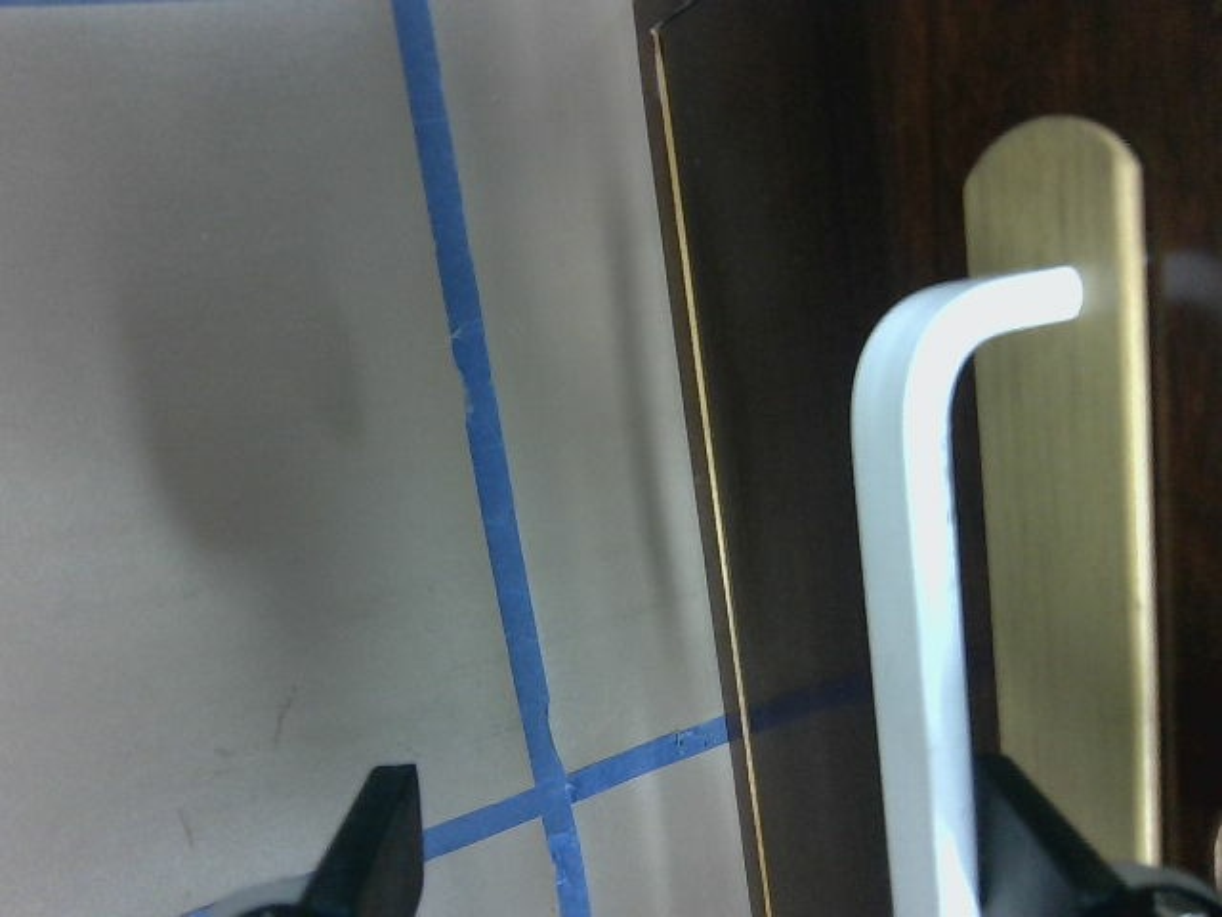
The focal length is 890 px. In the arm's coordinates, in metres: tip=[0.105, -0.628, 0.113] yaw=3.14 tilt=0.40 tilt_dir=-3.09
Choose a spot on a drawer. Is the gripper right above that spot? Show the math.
Drawer: at (802, 383)
Spot straight below the gripper: (510, 622)
Offset right in the picture: about 0.055 m
Offset up in the picture: about 0.070 m
Picture right, in the arm's axes = (cos(yaw), sin(yaw)) = (cos(3.14), sin(3.14)) = (-1.000, 0.002)
Picture up, in the arm's axes = (-sin(yaw), cos(yaw)) = (-0.002, -1.000)
Move = offset right * picture right + offset up * picture up = 0.055 * (-1.000, 0.002) + 0.070 * (-0.002, -1.000) = (-0.055, -0.070) m
Goal = tip + move = (0.105, -0.628) + (-0.055, -0.070) = (0.050, -0.698) m
Distance to move = sqrt((-0.055)^2 + (-0.070)^2) = 0.089 m
Lined up (within 0.02 m)? 0.089 >= 0.02, so no
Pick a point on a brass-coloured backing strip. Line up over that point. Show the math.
Brass-coloured backing strip: at (1070, 480)
Spot straight below the gripper: (510, 622)
Offset right in the picture: about 0.044 m
Offset up in the picture: about 0.055 m
Picture right, in the arm's axes = (cos(yaw), sin(yaw)) = (cos(3.14), sin(3.14)) = (-1.000, 0.002)
Picture up, in the arm's axes = (-sin(yaw), cos(yaw)) = (-0.002, -1.000)
Move = offset right * picture right + offset up * picture up = 0.044 * (-1.000, 0.002) + 0.055 * (-0.002, -1.000) = (-0.044, -0.055) m
Goal = tip + move = (0.105, -0.628) + (-0.044, -0.055) = (0.061, -0.683) m
Distance to move = sqrt((-0.044)^2 + (-0.055)^2) = 0.070 m
Already lined up (within 0.02 m)? 0.070 >= 0.02, so no
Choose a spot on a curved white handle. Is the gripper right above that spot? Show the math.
Curved white handle: at (907, 575)
Spot straight below the gripper: (510, 622)
Offset right in the picture: about 0.018 m
Offset up in the picture: about 0.043 m
Picture right, in the arm's axes = (cos(yaw), sin(yaw)) = (cos(3.14), sin(3.14)) = (-1.000, 0.002)
Picture up, in the arm's axes = (-sin(yaw), cos(yaw)) = (-0.002, -1.000)
Move = offset right * picture right + offset up * picture up = 0.018 * (-1.000, 0.002) + 0.043 * (-0.002, -1.000) = (-0.018, -0.043) m
Goal = tip + move = (0.105, -0.628) + (-0.018, -0.043) = (0.087, -0.671) m
Distance to move = sqrt((-0.018)^2 + (-0.043)^2) = 0.047 m
Lined up (within 0.02 m)? 0.047 >= 0.02, so no
